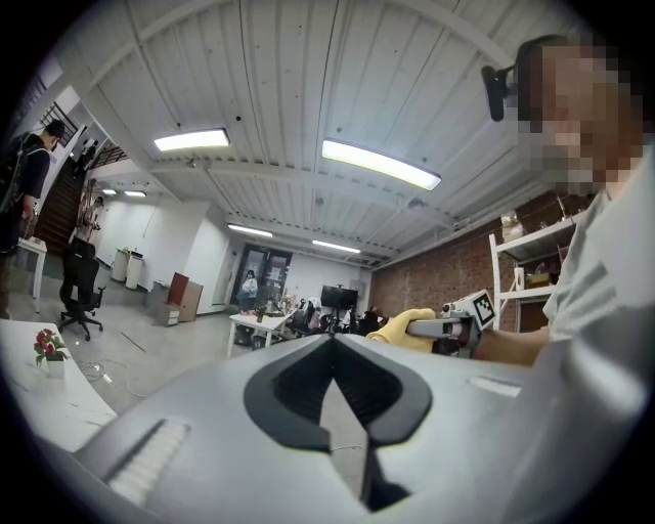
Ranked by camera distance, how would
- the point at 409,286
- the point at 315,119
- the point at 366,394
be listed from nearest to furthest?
the point at 366,394
the point at 315,119
the point at 409,286

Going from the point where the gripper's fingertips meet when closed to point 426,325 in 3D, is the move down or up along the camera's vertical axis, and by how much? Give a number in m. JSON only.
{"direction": "down", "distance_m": 0.062}

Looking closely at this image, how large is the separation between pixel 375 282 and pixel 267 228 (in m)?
3.534

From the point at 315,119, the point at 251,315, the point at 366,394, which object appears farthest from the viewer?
the point at 251,315

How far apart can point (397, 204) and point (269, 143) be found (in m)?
1.912

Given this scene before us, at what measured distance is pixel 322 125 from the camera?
1303 millimetres

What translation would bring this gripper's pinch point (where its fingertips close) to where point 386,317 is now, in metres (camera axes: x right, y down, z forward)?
(1.450, 1.466, 3.665)

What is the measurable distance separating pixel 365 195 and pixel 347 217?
3.399 ft

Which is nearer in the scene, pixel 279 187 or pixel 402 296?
pixel 279 187

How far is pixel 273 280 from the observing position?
14.624ft

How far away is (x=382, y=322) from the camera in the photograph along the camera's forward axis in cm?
355.0

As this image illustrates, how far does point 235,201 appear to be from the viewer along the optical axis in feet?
9.967

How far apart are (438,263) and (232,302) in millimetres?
5731

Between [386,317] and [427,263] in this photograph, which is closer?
[427,263]

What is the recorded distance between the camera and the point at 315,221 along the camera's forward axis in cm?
347.6

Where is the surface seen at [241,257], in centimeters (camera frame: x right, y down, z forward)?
(-299.0, -8.2, 474.3)

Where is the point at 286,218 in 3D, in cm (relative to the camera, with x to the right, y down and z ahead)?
(-106.9, -99.6, 356.9)

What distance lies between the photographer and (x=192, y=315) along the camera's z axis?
273.2 cm

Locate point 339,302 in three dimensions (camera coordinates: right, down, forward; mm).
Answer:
(267, 1310, 4637)

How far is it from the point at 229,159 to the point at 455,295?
4.039 m

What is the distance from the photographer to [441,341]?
24.3cm

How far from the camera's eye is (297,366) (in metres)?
0.063

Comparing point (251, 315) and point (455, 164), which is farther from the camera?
point (251, 315)

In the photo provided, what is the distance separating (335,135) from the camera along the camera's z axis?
141.0cm

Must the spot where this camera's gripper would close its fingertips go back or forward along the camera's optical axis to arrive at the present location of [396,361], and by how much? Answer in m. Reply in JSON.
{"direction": "back", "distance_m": 0.049}

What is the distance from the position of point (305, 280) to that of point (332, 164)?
350.2 centimetres

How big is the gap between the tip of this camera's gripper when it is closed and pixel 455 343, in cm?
28.7
